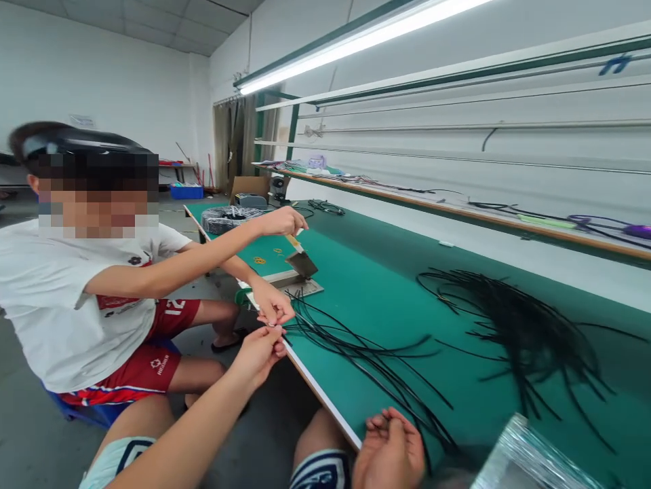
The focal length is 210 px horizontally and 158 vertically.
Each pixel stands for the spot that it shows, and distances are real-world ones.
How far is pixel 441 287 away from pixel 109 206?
110.9 centimetres

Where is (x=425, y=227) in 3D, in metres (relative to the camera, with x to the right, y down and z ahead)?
(0.713, -0.173, 1.759)

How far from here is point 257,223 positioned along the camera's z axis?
442 mm

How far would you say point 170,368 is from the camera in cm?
57.9

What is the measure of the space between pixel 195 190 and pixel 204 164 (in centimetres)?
87.0

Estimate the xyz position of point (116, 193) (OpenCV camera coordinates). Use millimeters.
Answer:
(-433, -142, 357)

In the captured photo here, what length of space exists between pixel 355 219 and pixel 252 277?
50.42 inches

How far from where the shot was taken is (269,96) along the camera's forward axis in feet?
7.126

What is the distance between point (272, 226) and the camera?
435mm

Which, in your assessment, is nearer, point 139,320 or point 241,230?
point 241,230

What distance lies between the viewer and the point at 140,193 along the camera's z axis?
15.41 inches

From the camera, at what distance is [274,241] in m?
0.919

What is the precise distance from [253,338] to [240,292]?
0.911 feet

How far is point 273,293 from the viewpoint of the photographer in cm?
47.4

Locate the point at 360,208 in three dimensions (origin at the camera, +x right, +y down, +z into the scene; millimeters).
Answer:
(289, -422, 1950)

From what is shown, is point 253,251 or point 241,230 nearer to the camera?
point 241,230

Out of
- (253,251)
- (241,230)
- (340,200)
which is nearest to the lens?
(241,230)

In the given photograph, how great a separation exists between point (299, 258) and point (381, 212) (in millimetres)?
1434

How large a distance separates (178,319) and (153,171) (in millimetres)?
753

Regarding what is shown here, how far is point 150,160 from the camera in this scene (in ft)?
1.335

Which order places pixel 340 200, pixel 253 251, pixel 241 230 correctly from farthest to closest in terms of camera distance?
pixel 340 200 → pixel 253 251 → pixel 241 230

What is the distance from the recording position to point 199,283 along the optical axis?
1670mm
